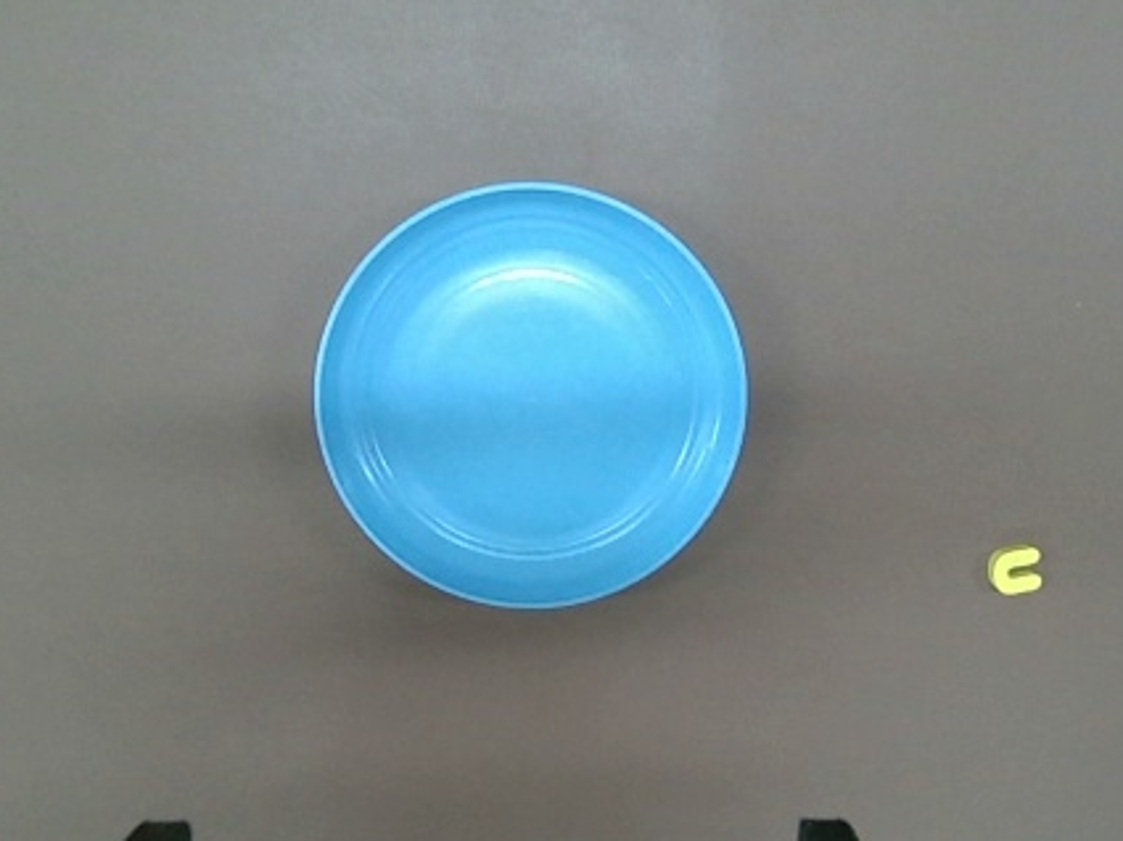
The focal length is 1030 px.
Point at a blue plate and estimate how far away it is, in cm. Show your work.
Position in the image: (535, 384)
Edge pixels: (380, 245), (681, 547)
Apparent span = sqrt((681 - 380)^2 + (547 - 245)^2) = 426 px
True span: about 19.6 cm
Depth = focal length * true span / apparent span = 1030 * 19.6 / 426 = 47.4 cm
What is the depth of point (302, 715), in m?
0.52
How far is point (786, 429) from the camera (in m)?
0.50
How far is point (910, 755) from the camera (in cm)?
54.1
